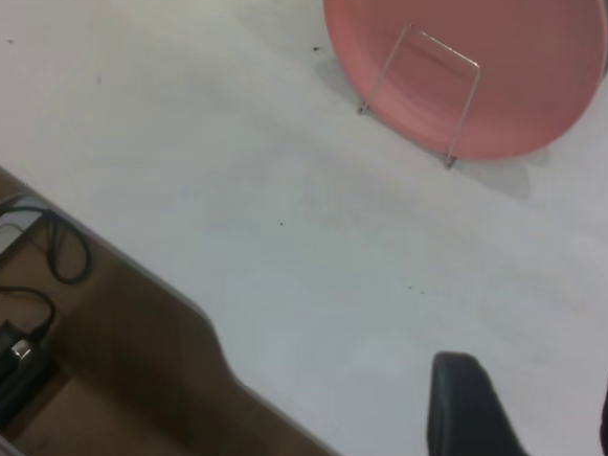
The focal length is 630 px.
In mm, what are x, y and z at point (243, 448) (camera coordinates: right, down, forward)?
(-119, 434, 1247)

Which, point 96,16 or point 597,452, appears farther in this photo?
point 96,16

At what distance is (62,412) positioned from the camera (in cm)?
125.2

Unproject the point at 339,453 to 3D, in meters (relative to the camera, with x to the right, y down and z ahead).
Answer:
(0.022, 0.142, 0.400)

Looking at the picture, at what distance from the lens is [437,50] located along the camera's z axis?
476 millimetres

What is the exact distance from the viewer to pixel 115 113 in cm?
49.6

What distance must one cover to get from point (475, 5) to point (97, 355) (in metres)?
1.104

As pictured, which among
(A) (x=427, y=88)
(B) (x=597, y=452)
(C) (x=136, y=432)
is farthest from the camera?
(C) (x=136, y=432)

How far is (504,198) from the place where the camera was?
0.496 meters

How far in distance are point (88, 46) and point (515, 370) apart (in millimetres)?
411

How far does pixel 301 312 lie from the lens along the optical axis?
43.8 cm

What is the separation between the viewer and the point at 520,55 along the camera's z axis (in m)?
0.439

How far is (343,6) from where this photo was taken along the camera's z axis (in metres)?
0.489

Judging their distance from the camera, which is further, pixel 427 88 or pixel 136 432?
pixel 136 432

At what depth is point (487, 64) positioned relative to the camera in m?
0.459

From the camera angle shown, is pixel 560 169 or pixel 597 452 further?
pixel 560 169

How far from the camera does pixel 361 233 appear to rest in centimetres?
47.0

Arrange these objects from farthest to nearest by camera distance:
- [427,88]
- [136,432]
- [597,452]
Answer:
[136,432] > [427,88] > [597,452]

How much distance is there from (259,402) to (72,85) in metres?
0.288

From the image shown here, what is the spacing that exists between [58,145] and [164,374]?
90.3 centimetres

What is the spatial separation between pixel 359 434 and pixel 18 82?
1.210ft

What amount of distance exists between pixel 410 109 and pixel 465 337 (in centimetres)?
18.4

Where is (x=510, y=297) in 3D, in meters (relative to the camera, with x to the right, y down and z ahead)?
(0.147, 0.050, 0.459)
